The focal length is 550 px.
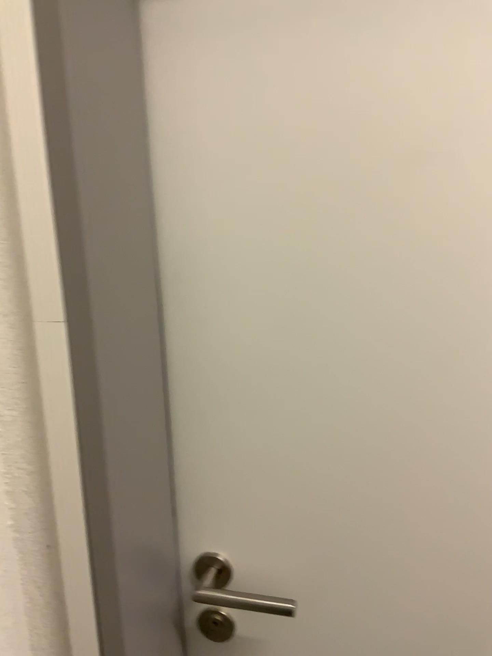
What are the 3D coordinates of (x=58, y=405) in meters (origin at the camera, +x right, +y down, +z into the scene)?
(-0.19, 0.09, 0.57)

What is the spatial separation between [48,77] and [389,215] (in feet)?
1.20

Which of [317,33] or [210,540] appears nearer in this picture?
[317,33]

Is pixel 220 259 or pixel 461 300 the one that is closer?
pixel 461 300

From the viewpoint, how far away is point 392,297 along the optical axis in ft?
2.01

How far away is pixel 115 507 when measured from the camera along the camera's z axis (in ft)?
1.96

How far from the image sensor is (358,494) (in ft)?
2.21

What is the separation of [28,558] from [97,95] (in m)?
0.52

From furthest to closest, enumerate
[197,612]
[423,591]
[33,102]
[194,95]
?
[197,612]
[423,591]
[194,95]
[33,102]

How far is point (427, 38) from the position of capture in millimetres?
553

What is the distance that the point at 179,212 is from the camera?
0.66 metres

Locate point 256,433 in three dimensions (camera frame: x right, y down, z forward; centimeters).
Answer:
(1, 14, 69)

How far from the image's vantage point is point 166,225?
0.67 metres

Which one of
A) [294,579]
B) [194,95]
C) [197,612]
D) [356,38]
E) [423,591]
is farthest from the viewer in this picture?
[197,612]

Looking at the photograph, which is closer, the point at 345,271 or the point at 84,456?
the point at 84,456

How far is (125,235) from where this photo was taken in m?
0.61

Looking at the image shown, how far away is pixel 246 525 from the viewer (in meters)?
0.73

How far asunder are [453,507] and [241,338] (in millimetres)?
321

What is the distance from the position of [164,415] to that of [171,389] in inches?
1.4

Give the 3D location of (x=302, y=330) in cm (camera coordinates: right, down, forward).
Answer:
(7, 1, 65)

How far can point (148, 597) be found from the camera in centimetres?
70

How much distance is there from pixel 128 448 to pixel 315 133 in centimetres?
41

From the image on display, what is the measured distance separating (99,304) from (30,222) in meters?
0.10
